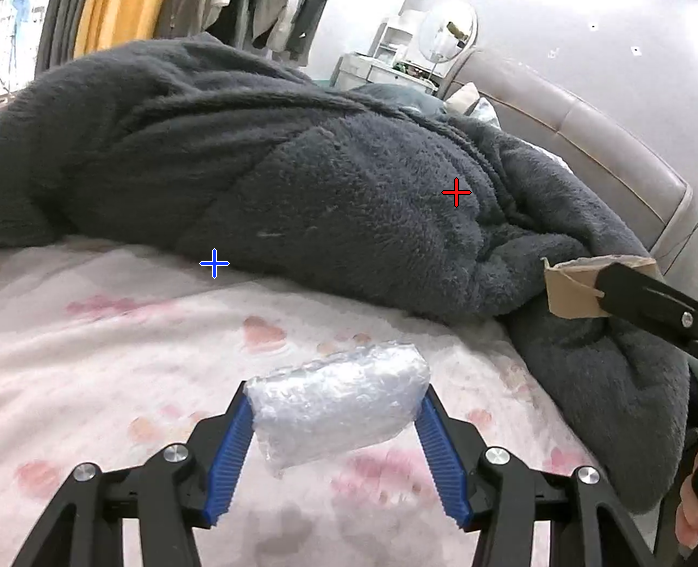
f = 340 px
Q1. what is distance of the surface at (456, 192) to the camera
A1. 28.7cm

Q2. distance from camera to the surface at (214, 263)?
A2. 25.4cm

